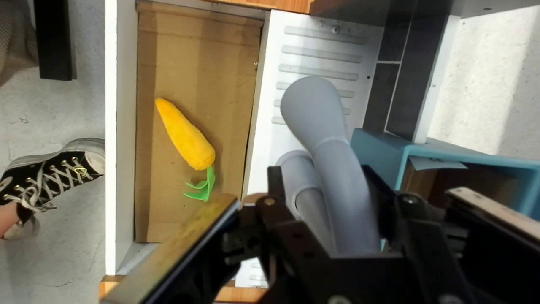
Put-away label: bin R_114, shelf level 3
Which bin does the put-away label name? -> R_114
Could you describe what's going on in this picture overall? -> The camera looks down past a dark gripper with smooth grey parts toward an open compartment with a brown base. A yellow-orange carrot with a green top lies inside it. Around it are a pale floor, a black and white shoe at the left, and some bluish and white furniture at the right.
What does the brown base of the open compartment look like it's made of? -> It looks like cardboard.
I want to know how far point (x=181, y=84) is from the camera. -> 0.397m
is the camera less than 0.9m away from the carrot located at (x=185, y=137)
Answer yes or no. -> yes
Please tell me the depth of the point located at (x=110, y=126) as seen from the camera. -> 0.332m
